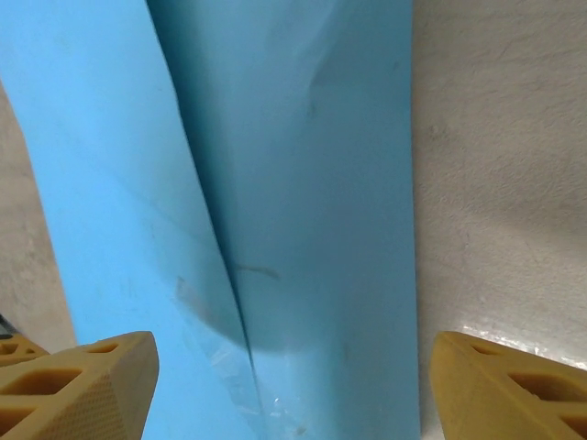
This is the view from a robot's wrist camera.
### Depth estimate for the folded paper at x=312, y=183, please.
~9.0 centimeters

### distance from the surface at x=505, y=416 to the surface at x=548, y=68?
~9.7 centimeters

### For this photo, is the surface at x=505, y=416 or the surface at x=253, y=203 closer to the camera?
The surface at x=505, y=416

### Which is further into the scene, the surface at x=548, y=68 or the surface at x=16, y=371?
The surface at x=548, y=68

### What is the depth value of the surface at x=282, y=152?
~8.7 centimeters

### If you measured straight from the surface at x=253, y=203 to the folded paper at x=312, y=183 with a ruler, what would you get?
~1.5 centimeters

